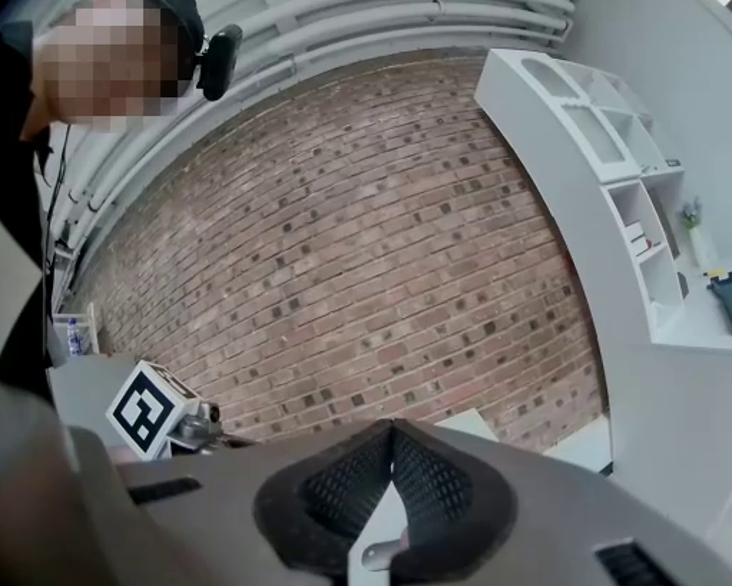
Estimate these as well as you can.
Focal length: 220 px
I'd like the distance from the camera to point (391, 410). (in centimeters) 69.4 cm
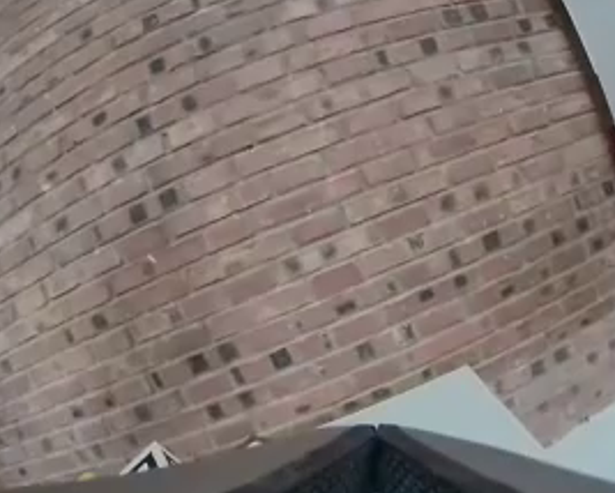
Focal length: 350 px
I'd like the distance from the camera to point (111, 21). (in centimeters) 74.9 cm
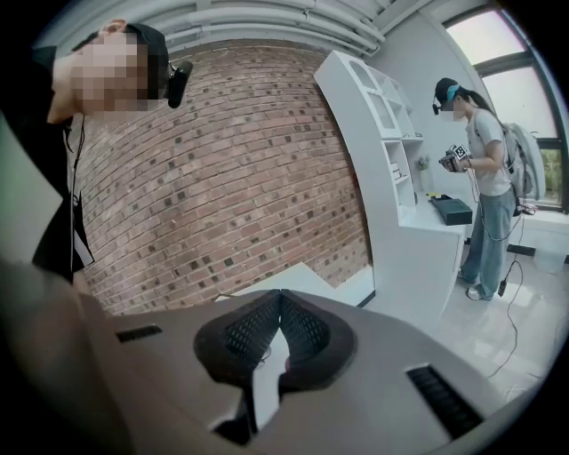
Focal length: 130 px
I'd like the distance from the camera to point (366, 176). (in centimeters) 74.7 cm
